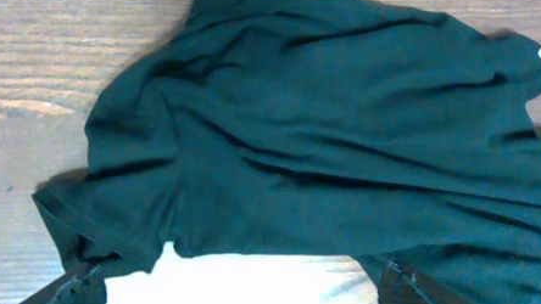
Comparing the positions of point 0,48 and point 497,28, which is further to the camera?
point 497,28

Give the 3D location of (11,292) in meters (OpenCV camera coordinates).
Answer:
(-0.229, 0.125, 0.336)

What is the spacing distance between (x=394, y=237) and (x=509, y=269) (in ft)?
0.477

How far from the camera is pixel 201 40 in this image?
36.2cm

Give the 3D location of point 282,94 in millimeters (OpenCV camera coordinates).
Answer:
(10, -54, 369)

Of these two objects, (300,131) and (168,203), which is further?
(300,131)

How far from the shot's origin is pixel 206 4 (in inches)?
14.68

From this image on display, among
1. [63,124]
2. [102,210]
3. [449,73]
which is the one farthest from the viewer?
[449,73]

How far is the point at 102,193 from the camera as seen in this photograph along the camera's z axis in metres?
0.322

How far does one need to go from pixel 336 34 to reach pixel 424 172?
0.547ft

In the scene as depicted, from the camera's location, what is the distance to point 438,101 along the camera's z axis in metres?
0.422

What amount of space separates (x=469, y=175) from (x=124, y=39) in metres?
0.380

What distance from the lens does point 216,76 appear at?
35.2 cm

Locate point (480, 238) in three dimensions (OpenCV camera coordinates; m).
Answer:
(0.213, 0.089, 0.419)

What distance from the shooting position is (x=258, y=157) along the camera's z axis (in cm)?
37.5

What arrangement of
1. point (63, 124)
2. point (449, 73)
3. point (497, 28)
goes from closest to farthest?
1. point (63, 124)
2. point (449, 73)
3. point (497, 28)

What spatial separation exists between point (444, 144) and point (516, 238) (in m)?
0.126

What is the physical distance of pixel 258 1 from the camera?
377 mm

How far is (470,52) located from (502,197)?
0.158 m

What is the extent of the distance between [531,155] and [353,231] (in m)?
0.228

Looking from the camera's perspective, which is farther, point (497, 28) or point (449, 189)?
point (497, 28)

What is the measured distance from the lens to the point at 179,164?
34.6cm

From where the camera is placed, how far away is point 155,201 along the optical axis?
340 mm
